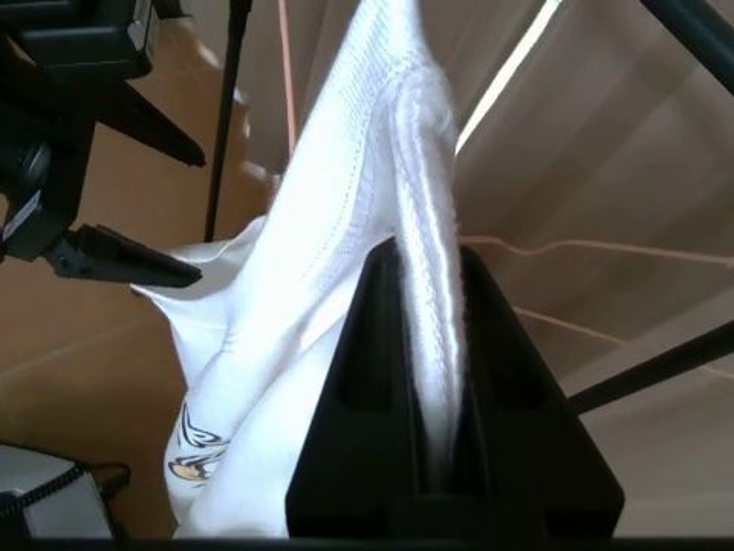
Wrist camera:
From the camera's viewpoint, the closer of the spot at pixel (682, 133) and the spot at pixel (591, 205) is the spot at pixel (682, 133).
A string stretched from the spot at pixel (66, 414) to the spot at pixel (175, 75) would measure 106 centimetres.
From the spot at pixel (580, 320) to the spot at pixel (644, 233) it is 20 centimetres.
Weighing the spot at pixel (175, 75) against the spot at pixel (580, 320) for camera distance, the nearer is the spot at pixel (580, 320).
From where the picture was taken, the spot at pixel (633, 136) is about 57 centimetres away.
